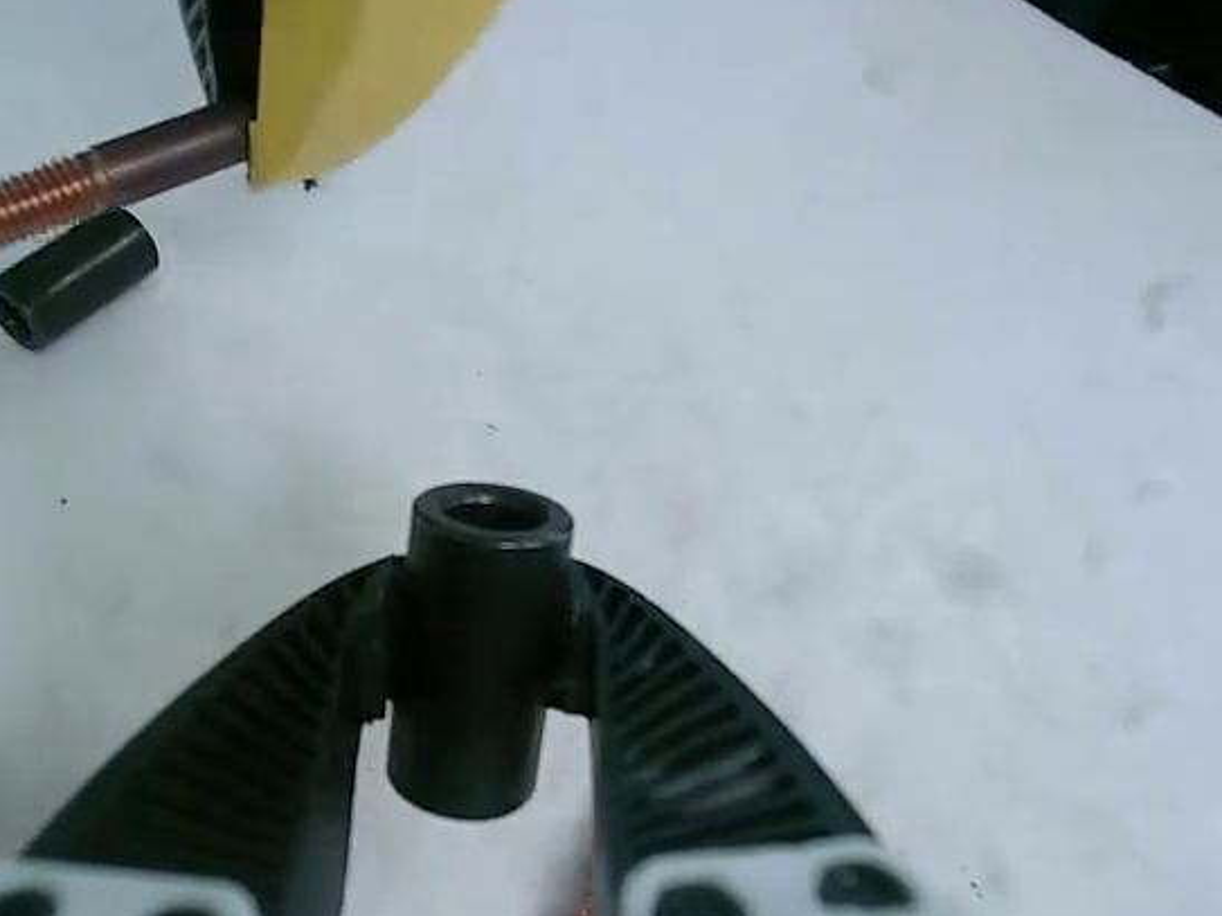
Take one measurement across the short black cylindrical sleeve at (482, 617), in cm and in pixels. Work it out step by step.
Real size ≈ 4.2 cm
Endpoints: (460, 817), (497, 484)
Size in the image = √((497 − 460)² + (817 − 484)²) = 335 px
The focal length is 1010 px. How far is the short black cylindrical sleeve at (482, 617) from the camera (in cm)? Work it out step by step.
Depth = focal length × real size / size in the image = 1010 × 4.2 / 335 = 12.7 cm
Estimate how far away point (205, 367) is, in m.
0.236
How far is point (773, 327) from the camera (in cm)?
27.6
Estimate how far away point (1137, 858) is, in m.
0.212
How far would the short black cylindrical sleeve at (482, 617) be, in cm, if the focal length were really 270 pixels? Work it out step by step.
Depth = focal length × real size / size in the image = 270 × 4.2 / 335 = 3.4 cm
